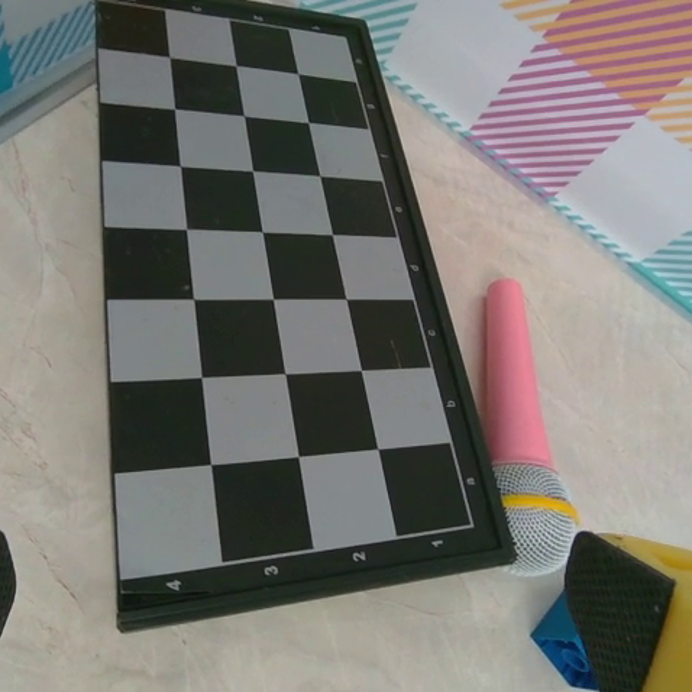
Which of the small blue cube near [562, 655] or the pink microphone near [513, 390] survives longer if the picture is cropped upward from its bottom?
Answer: the pink microphone
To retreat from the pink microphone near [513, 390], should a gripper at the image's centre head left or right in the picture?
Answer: left
